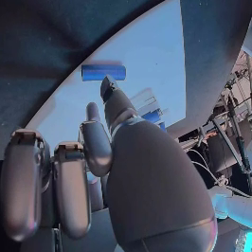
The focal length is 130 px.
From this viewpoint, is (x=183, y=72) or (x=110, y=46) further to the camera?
(x=183, y=72)

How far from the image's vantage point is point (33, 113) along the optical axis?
15.8 cm

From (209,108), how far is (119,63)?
465 millimetres

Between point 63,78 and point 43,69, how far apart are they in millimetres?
25

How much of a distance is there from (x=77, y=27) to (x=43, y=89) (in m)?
0.078

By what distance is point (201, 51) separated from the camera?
166 millimetres

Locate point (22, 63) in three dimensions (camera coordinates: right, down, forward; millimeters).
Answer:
(-103, -51, 97)

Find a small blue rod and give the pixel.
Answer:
(104, 73)

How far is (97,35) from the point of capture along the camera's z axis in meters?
0.109

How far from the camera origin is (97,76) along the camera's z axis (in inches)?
4.99

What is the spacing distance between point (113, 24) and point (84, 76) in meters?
0.049

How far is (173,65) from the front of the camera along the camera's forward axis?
0.572 feet

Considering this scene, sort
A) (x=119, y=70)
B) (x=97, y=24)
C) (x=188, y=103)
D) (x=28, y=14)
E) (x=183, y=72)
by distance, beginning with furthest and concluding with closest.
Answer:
(x=188, y=103) > (x=183, y=72) > (x=119, y=70) > (x=97, y=24) > (x=28, y=14)

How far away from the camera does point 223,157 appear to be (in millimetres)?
1247

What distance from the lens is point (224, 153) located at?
4.116 ft

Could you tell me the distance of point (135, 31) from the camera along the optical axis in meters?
0.112

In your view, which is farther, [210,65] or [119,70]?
[210,65]

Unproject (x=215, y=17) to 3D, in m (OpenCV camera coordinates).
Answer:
(0.113, -0.111, 0.117)
